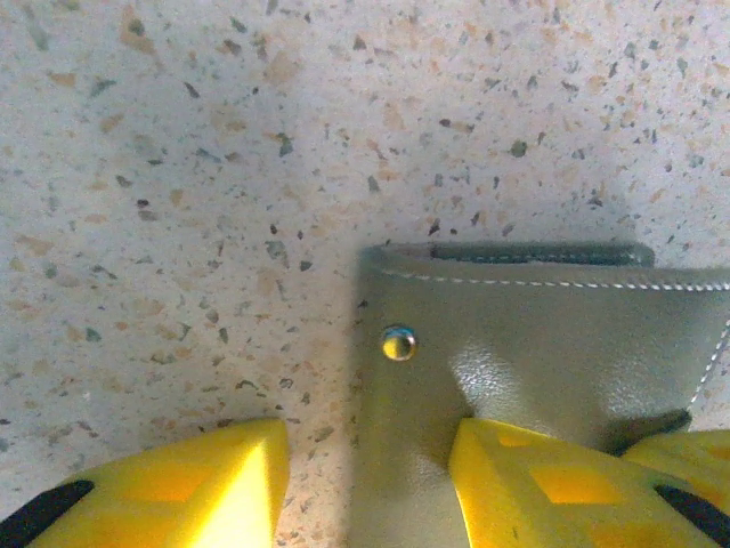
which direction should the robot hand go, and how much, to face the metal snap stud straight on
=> 5 mm right and 26 mm up, then it's aligned.
